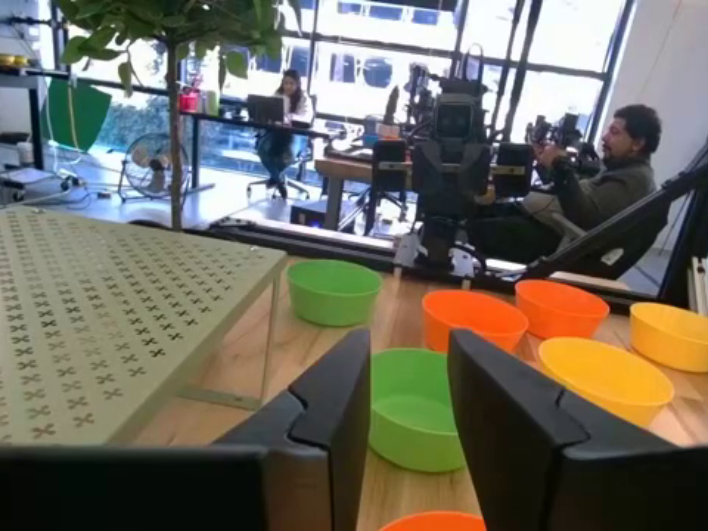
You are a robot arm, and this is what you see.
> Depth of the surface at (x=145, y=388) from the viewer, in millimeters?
roughly 184 mm
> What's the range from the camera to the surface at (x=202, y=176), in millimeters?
roughly 5197 mm
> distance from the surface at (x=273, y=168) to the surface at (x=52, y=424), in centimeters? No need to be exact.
roughly 495 cm
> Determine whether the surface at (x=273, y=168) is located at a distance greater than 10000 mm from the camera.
nope
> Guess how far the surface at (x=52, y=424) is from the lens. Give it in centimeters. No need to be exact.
roughly 16 cm
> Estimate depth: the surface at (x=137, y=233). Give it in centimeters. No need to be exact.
roughly 36 cm
